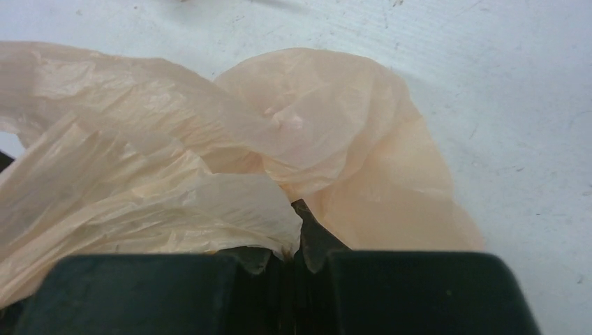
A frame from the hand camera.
Q: Depth estimate for the surface at (504,197), please.
1. 0.191 meters
2. 0.280 meters
A: 1
Q: Camera-to-surface at (465,42) range?
1. 0.203 meters
2. 0.103 meters
A: 1
Q: Distance from camera: which is greater, the surface at (262,31) or the surface at (452,202)?
1. the surface at (262,31)
2. the surface at (452,202)
A: 1
Q: Need depth of the surface at (501,48) from the camera.
1. 0.353 meters
2. 0.197 meters
A: 2
Q: I need the actual distance from the surface at (465,42) to the surface at (452,202), not the on-screen one.
1. 0.234 meters
2. 0.108 meters
3. 0.050 meters
4. 0.023 meters
A: 2
Q: distance from camera to the surface at (465,157)?
1. 0.199 meters
2. 0.104 meters
3. 0.380 meters
A: 1
Q: What depth does the camera see the surface at (550,123) at?
1. 0.102 meters
2. 0.186 meters
3. 0.624 meters
4. 0.341 meters
A: 2
Q: what's the real distance the surface at (504,197) to the surface at (550,123)
1. 0.054 meters
2. 0.108 meters
3. 0.076 meters
A: 1
